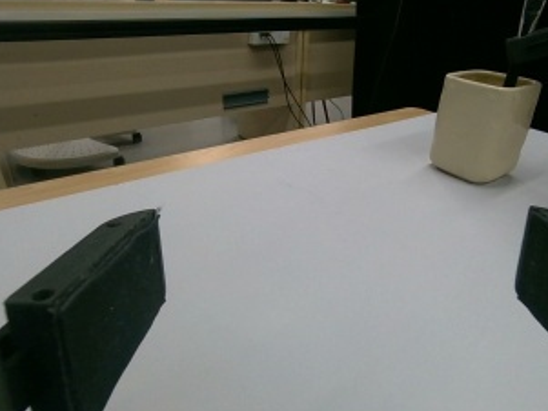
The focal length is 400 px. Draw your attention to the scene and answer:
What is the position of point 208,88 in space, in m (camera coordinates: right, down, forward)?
(-0.250, -0.453, 1.538)

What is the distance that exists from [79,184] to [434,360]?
412 millimetres

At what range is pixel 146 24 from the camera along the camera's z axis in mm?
1034

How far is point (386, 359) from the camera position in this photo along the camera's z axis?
22.7 centimetres

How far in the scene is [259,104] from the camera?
1.683 m

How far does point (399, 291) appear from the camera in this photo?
0.909 ft

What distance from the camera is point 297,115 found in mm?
1780

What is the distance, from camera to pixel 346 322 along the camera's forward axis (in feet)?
0.825

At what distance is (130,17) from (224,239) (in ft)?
3.843

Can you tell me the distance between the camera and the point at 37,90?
49.22 inches

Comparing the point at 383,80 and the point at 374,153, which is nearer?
the point at 374,153

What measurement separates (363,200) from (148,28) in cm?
89.3

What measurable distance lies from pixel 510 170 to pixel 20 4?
1.276 m

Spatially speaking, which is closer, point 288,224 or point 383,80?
point 288,224

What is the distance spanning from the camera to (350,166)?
1.537 feet

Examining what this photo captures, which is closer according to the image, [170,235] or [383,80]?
[170,235]

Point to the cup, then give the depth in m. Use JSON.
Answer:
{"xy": [483, 128], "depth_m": 0.393}

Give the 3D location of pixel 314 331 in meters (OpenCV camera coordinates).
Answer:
(0.025, 0.079, 0.246)
